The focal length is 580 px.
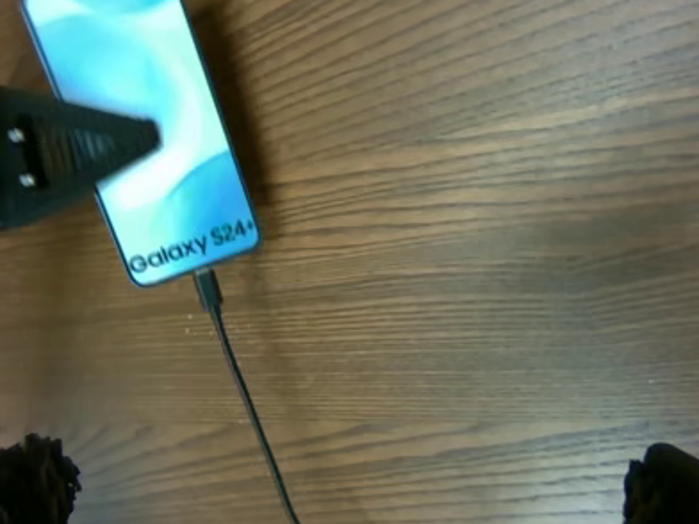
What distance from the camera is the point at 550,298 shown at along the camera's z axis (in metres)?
0.301

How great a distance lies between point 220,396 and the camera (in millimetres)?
404

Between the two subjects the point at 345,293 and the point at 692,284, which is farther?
the point at 345,293

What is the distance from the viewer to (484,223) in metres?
0.308

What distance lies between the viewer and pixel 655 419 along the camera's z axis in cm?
29.1

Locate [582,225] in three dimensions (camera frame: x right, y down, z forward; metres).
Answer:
(0.117, -0.018, 0.288)

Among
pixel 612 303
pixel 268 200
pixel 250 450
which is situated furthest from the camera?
pixel 250 450

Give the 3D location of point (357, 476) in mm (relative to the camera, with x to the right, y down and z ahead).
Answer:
(5, 138, 370)

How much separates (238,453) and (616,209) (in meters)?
0.292

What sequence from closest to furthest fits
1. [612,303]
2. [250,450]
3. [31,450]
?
[31,450] → [612,303] → [250,450]

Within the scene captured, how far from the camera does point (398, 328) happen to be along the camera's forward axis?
339mm

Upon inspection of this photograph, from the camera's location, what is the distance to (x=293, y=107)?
1.116 ft

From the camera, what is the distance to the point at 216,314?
0.352 meters

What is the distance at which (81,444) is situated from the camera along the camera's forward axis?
472mm

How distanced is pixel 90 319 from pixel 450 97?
1.032 feet

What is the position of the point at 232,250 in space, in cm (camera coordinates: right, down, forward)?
(-6.4, -0.6, 32.0)

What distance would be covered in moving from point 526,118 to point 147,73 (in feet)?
0.639

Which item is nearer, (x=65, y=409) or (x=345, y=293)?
(x=345, y=293)

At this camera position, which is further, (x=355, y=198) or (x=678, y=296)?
(x=355, y=198)

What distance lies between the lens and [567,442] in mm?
312

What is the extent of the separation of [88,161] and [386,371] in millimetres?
199

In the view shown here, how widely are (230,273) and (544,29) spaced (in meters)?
0.234

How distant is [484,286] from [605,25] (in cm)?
14.0
